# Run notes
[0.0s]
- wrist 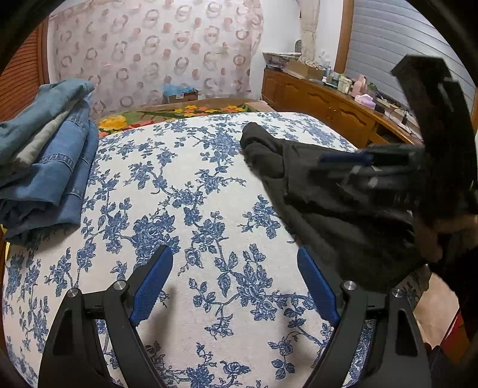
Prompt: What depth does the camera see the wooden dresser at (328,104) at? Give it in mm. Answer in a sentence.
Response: It's 1196 millimeters away.

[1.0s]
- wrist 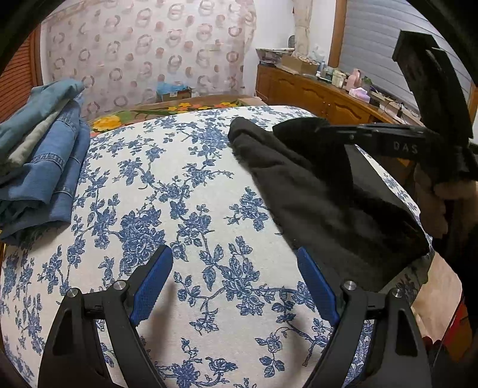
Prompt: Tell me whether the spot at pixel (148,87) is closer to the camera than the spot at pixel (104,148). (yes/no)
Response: no

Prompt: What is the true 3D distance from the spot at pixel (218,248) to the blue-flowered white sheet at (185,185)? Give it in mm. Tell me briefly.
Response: About 85 millimeters.

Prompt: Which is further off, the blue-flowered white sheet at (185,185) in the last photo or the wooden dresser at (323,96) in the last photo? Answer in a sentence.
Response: The wooden dresser is further.

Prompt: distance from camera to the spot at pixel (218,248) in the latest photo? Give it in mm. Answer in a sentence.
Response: Its depth is about 150 millimeters.

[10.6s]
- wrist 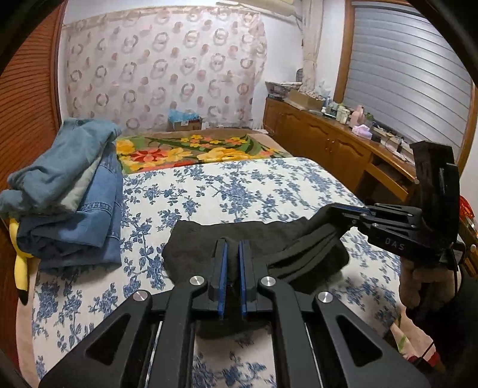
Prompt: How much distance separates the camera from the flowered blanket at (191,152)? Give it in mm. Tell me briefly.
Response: Around 1059 millimeters.

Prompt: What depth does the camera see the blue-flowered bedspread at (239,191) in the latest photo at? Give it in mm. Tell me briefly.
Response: Maybe 351 millimeters.

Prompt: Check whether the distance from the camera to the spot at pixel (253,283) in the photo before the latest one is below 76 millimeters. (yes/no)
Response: no

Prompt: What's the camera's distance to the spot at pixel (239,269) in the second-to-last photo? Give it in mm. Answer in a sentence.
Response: I'd estimate 139 millimeters.

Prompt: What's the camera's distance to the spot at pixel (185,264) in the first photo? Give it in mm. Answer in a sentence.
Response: It's roughly 143 millimeters from the lens.

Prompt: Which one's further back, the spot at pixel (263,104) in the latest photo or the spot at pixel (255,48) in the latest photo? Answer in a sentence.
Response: I'd go with the spot at pixel (263,104) in the latest photo.

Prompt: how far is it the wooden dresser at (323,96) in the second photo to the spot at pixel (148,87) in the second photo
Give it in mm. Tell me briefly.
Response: Somewhere around 1669 millimeters.

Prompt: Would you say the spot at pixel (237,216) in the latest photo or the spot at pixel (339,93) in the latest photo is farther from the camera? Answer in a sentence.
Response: My answer is the spot at pixel (339,93) in the latest photo.

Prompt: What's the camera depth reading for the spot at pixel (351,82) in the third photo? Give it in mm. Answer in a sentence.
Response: It's roughly 1298 millimeters from the lens.

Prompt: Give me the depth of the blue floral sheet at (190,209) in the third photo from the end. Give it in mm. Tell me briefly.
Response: Close to 184 millimeters.

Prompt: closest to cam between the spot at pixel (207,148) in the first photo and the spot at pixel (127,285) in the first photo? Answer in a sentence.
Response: The spot at pixel (127,285) in the first photo is closer to the camera.

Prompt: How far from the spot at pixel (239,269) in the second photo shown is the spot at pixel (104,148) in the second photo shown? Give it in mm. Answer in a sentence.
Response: That's roughly 285 millimeters.

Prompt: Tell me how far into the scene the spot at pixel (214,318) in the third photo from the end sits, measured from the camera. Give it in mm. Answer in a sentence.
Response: The depth is 115 millimeters.

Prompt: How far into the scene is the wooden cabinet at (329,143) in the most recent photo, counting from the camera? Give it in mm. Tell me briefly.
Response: Maybe 1353 millimeters.

